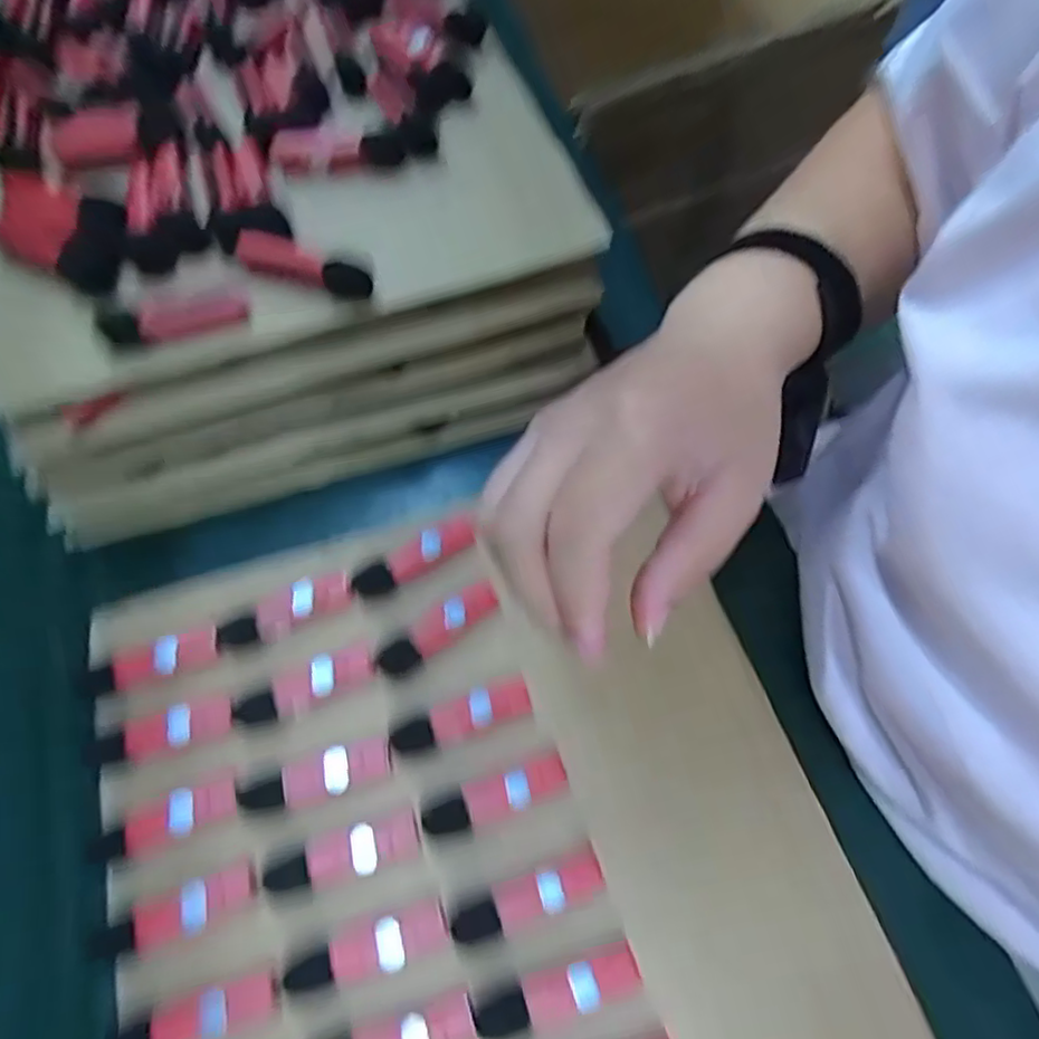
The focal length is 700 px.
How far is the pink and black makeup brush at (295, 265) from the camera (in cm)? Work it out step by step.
Opposite edges: (235, 245), (374, 286)
True span across the view ≈ 6.7 cm
Span in pixels = √((374 - 235)² + (286 - 245)²) = 145 px
Distance = focal length · true span / span in pixels = 700 · 6.7 / 145 = 32.3 cm
